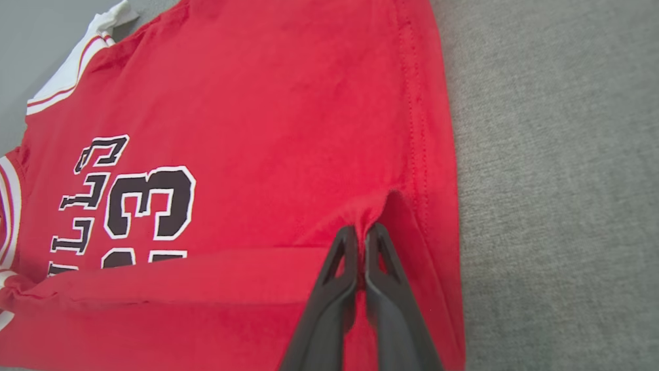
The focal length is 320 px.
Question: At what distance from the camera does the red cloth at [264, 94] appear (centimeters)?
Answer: The estimated depth of the red cloth at [264, 94] from the camera is 17.0 cm.

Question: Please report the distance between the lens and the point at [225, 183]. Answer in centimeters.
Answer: From the viewpoint of this photo, the point at [225, 183] is 16.8 cm away.

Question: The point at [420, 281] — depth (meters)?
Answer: The point at [420, 281] is at a depth of 0.108 m.

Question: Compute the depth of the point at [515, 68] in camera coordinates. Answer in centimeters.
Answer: The depth of the point at [515, 68] is 11.9 cm.

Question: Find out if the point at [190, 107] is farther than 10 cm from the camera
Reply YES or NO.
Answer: YES

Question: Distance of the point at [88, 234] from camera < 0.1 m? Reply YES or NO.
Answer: NO

